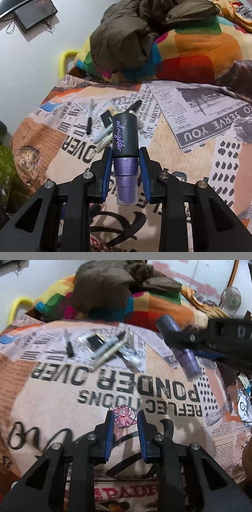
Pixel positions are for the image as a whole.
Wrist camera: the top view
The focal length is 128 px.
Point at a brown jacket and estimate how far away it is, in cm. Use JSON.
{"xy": [138, 28], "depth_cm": 23.5}
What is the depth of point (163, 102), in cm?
25.0
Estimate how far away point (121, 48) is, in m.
0.26
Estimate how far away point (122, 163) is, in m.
0.10
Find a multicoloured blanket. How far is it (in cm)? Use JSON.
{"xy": [189, 51], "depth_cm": 26.7}
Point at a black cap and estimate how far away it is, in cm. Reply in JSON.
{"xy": [125, 155], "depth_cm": 10.6}
